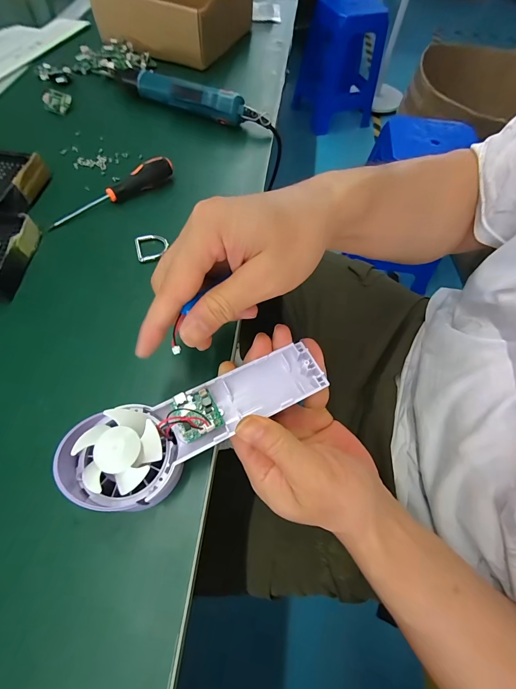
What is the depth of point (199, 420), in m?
0.20
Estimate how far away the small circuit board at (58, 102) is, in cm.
42.4
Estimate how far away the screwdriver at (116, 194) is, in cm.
33.9
